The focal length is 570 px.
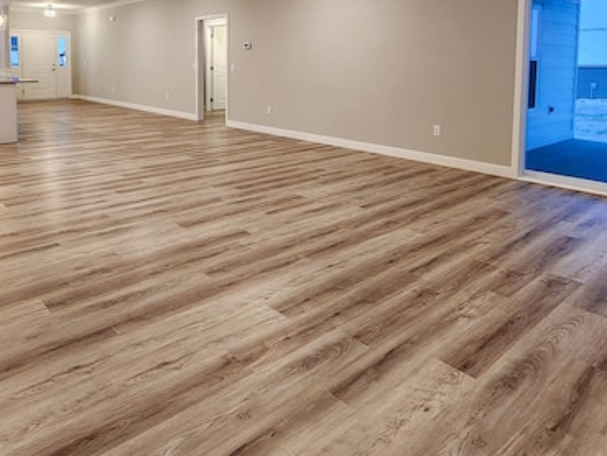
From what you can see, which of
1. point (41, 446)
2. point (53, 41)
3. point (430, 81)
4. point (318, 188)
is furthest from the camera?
point (53, 41)

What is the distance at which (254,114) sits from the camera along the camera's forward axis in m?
9.82

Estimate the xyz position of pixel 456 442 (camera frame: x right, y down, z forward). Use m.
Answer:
(0.50, 0.71, 2.01)

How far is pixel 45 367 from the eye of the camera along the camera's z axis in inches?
90.2

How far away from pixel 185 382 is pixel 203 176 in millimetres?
4026

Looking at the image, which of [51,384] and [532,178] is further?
[532,178]

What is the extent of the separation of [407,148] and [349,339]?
202 inches

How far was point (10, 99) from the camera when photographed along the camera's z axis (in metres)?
7.86

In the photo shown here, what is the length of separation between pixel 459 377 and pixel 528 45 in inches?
189

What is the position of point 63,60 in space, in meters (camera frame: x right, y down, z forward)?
(-6.81, -4.76, 15.32)

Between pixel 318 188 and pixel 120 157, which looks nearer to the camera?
pixel 318 188

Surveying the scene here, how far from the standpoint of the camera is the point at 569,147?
875 cm

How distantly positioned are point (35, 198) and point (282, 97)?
5.04m

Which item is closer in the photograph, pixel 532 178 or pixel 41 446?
pixel 41 446

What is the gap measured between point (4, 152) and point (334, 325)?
6264 mm

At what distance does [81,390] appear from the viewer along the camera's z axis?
84.6 inches

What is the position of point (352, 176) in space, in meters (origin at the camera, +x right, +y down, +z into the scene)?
(0.52, -0.57, 6.24)

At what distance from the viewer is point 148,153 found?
738cm

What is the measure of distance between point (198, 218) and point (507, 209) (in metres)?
2.65

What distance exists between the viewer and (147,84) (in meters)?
12.4

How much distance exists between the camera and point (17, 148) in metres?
7.52

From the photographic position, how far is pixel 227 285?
321 centimetres

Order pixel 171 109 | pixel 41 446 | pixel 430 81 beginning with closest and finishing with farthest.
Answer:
1. pixel 41 446
2. pixel 430 81
3. pixel 171 109
